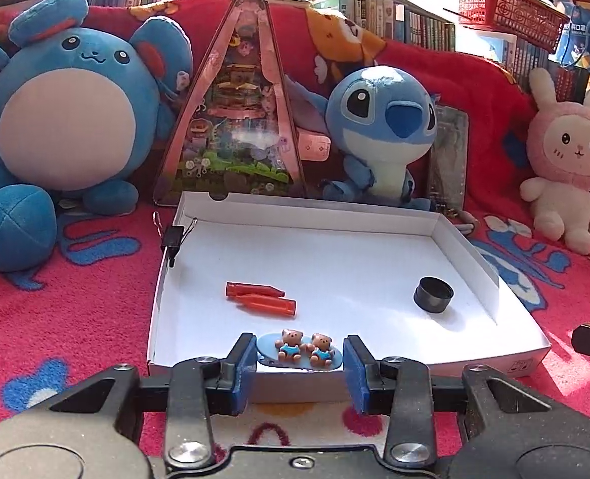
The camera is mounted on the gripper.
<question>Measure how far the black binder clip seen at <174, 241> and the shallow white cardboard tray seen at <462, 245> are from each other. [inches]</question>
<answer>Estimated: 11.6 inches.</answer>
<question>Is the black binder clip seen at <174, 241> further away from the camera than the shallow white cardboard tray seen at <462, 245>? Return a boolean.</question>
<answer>false</answer>
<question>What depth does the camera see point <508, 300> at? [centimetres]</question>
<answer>Roughly 30.5 centimetres from the viewpoint.</answer>
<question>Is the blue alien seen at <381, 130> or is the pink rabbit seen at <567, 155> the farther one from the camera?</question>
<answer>The farther one is the pink rabbit.</answer>
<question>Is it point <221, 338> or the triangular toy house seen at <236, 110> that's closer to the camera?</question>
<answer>It's point <221, 338>.</answer>
